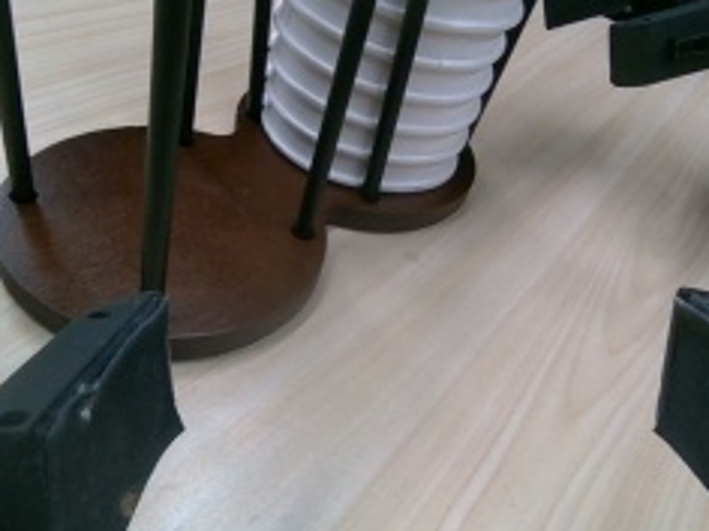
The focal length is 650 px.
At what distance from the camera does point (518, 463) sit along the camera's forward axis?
0.195m

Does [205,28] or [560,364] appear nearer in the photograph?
[560,364]

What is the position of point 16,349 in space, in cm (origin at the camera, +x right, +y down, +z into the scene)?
(-9.4, 2.4, 18.1)

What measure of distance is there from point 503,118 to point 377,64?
15.9cm

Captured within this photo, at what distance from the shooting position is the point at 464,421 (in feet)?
0.663

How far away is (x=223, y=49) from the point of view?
0.338m

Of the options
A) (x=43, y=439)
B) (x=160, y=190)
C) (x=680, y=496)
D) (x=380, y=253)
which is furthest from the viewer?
(x=380, y=253)

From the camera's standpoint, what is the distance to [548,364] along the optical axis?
9.05 inches

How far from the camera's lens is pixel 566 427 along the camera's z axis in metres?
0.210

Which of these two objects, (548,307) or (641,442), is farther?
(548,307)

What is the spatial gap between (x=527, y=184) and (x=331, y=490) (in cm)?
19.6

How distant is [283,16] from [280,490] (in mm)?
164

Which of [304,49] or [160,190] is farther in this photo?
[304,49]

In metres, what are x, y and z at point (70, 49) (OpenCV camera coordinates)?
(-0.131, -0.100, 0.303)

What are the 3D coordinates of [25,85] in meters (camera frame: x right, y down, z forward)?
(-0.137, -0.075, 0.273)

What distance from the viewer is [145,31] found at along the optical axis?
332mm

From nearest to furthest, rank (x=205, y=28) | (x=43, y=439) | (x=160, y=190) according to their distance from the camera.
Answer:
(x=43, y=439)
(x=160, y=190)
(x=205, y=28)

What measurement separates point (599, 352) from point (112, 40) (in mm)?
263

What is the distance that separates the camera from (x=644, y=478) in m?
0.204

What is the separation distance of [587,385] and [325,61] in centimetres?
14.6

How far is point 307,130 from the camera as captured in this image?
0.807 feet

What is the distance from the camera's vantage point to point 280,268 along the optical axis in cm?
21.5

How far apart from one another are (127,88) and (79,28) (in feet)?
0.186
